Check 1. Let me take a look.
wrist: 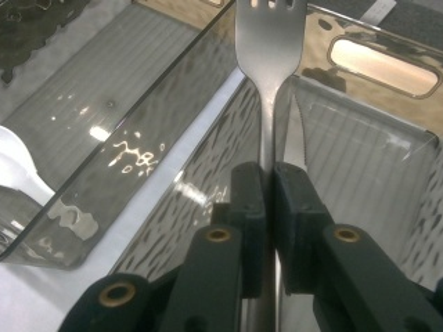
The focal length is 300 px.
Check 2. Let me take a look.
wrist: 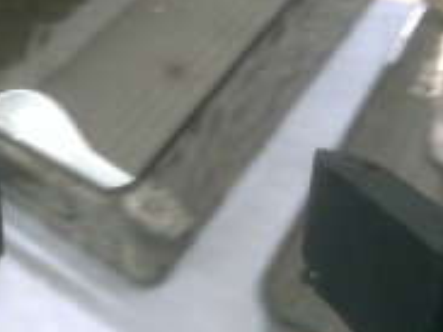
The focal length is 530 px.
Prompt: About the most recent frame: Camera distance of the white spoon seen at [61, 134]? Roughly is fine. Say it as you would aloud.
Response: twenty-eight centimetres

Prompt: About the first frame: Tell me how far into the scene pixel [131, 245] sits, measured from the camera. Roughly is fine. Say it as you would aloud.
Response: sixteen centimetres

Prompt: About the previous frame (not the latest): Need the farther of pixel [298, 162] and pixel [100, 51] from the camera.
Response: pixel [100, 51]

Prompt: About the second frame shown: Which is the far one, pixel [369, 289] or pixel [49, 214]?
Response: pixel [49, 214]

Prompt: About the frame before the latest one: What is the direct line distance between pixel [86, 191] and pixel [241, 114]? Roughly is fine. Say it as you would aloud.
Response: eleven centimetres

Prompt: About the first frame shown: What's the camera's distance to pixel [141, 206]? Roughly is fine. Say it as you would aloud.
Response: twenty-four centimetres

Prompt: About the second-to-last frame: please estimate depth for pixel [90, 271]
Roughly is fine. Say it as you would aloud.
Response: twenty-three centimetres

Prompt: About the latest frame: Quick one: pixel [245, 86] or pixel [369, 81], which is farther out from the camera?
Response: pixel [369, 81]

